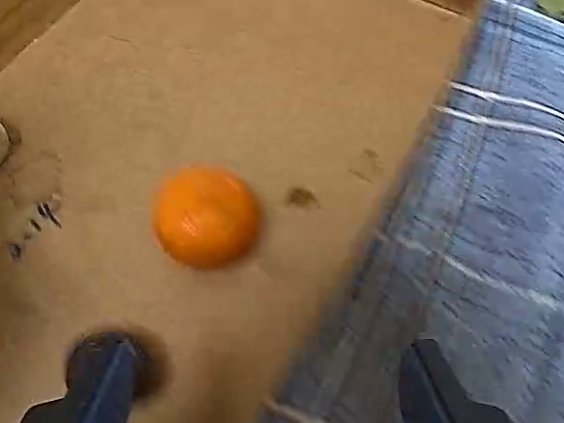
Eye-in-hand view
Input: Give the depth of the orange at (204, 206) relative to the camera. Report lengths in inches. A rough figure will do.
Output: 7
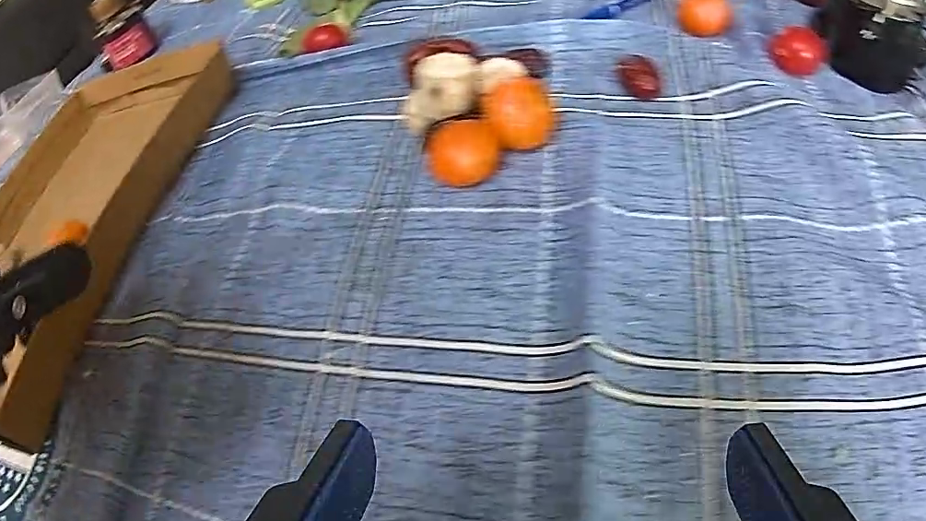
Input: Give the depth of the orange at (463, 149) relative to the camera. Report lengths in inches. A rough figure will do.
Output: 10
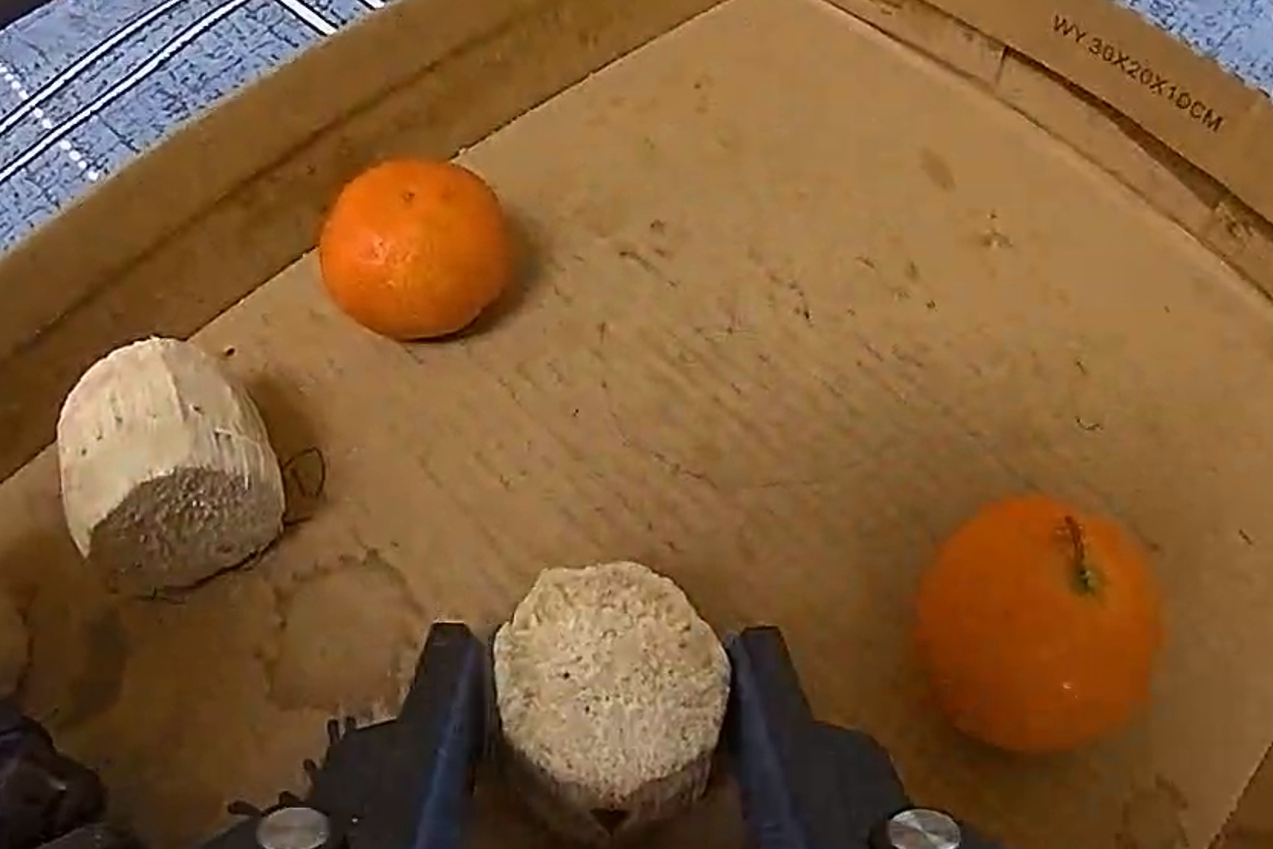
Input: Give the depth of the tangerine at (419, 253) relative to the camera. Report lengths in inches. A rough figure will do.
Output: 6
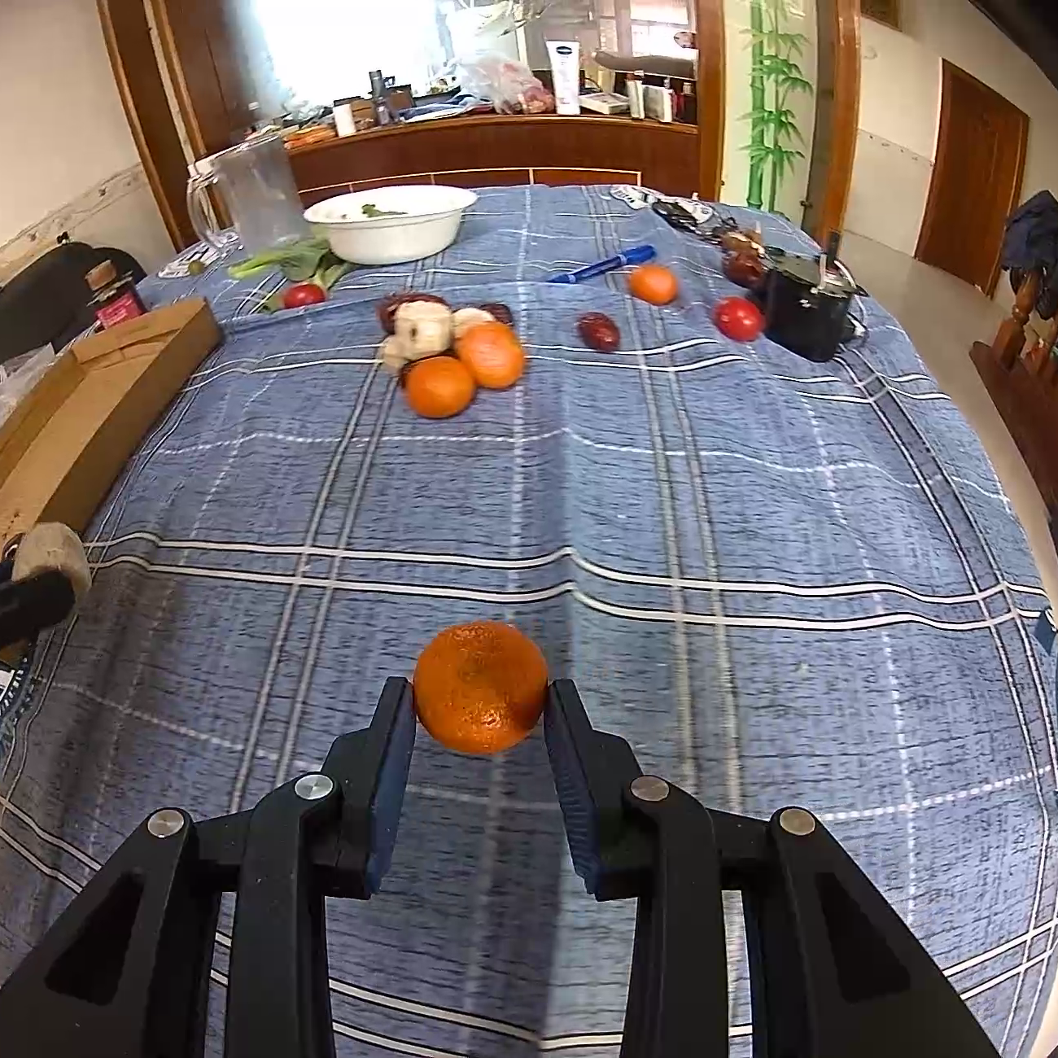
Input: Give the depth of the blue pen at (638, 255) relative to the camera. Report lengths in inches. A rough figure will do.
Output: 13
